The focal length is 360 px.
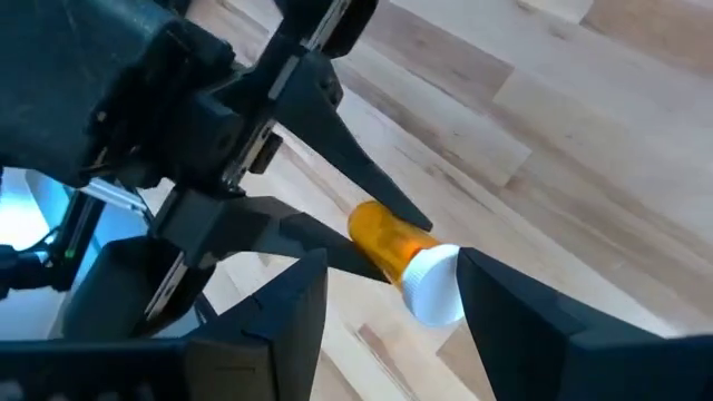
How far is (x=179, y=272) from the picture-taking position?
150 mm

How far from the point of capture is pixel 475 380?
11.00 inches

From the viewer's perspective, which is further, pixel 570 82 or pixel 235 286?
pixel 235 286

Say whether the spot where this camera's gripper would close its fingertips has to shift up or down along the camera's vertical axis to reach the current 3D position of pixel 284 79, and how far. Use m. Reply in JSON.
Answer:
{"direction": "up", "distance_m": 0.062}

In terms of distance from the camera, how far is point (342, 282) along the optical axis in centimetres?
34.8

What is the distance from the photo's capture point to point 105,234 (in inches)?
23.90

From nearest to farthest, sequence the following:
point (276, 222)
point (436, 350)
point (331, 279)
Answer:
1. point (276, 222)
2. point (436, 350)
3. point (331, 279)

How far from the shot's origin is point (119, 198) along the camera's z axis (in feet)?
1.755

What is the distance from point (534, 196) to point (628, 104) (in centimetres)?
8.4

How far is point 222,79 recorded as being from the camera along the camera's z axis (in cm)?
13.4

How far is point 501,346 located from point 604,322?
0.92 inches

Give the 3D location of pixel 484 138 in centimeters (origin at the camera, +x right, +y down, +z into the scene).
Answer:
(9.5, -5.0, 28.4)

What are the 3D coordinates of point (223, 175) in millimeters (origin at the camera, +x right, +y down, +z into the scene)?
(-54, -10, 138)

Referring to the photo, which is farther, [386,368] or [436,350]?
[386,368]

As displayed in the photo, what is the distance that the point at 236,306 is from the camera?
6.9 cm

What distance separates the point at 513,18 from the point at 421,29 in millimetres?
76

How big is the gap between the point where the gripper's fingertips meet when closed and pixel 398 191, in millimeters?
39

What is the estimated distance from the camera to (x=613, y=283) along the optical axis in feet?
0.776

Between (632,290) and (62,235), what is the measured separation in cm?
82.9

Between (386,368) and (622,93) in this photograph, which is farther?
(386,368)

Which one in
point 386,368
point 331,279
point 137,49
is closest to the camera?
point 137,49

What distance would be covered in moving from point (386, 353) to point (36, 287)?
667mm

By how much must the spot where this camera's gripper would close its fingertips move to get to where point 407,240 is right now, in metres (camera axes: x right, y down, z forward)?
(0.005, -0.005, 0.021)

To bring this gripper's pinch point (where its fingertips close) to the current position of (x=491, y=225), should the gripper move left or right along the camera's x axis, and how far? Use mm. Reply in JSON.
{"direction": "right", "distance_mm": 88}

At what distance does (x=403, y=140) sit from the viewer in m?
0.320

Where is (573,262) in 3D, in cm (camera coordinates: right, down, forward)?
(14.5, 4.2, 24.9)

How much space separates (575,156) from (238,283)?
0.367 metres
